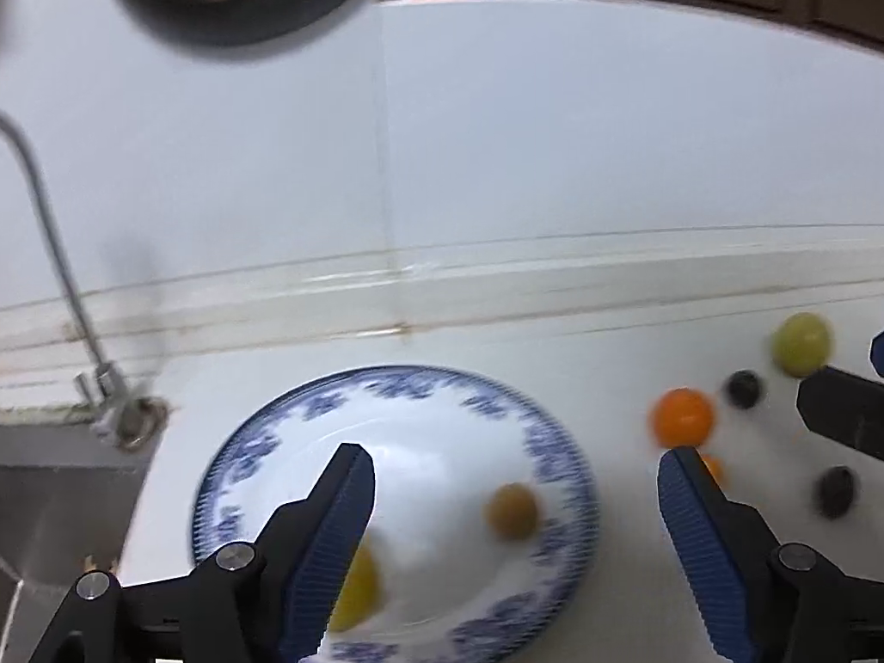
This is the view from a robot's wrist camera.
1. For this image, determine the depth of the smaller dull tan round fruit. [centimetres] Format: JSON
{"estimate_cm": 27.0}
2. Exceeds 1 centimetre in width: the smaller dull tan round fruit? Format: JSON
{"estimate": true}
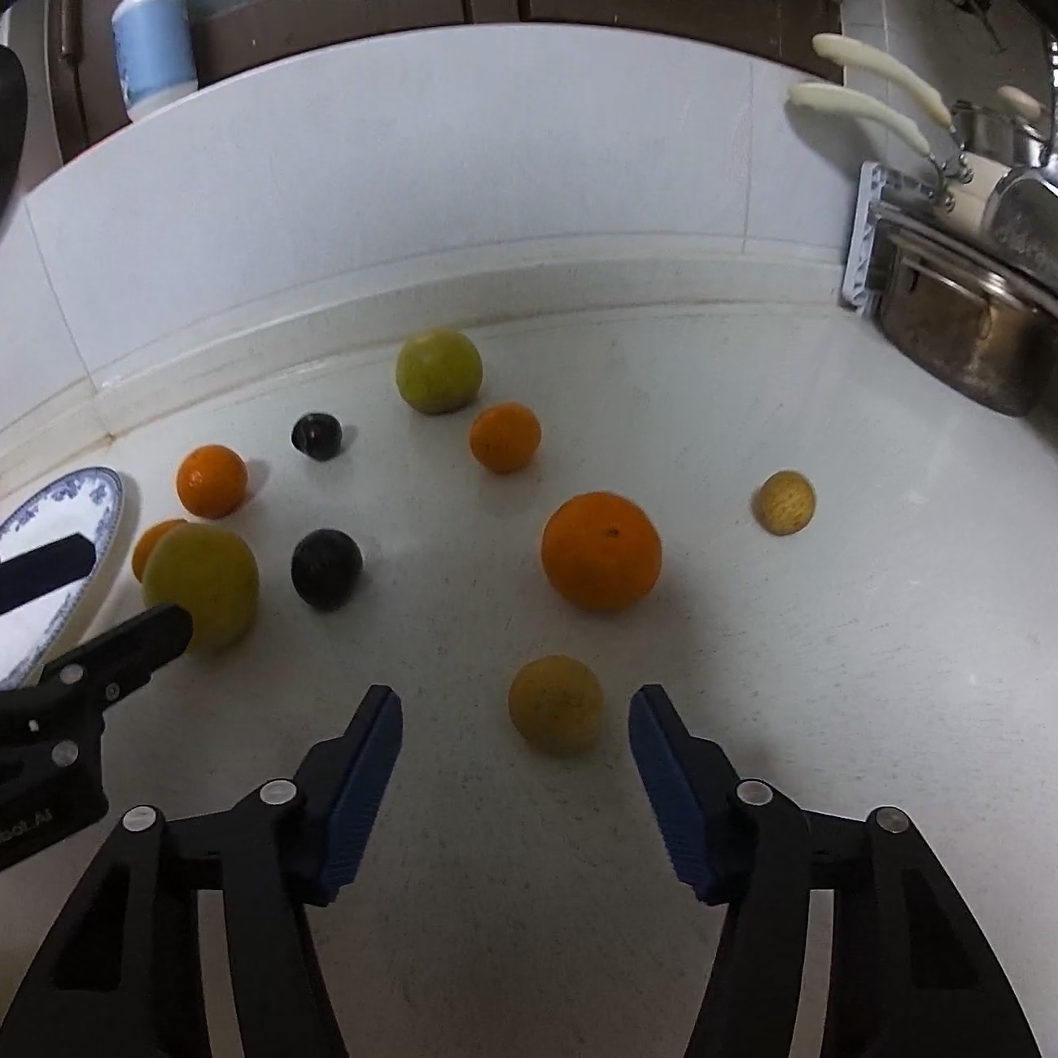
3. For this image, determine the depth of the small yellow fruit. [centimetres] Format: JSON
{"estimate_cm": 13.2}
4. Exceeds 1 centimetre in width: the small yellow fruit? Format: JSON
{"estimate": true}
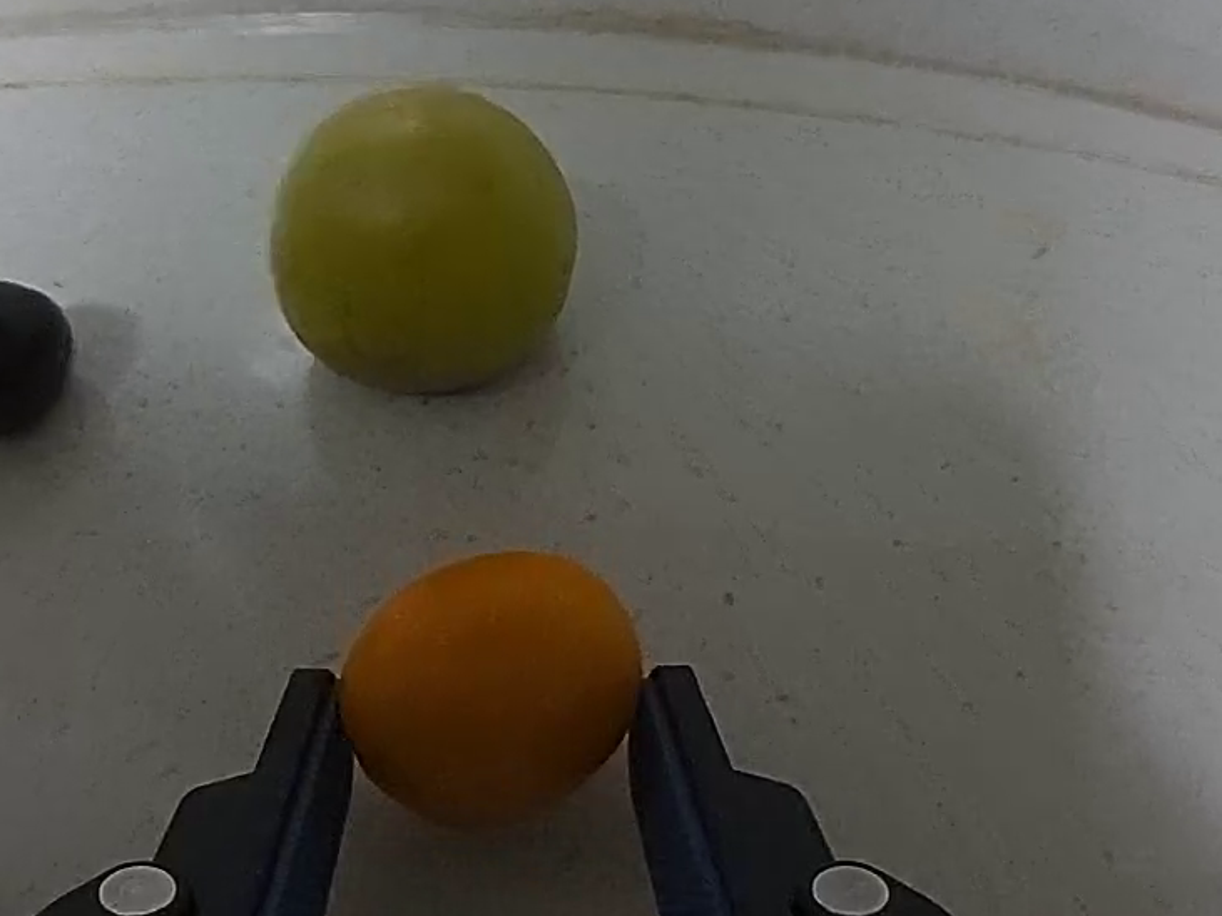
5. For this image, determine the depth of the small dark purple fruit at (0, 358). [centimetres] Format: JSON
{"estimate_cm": 15.5}
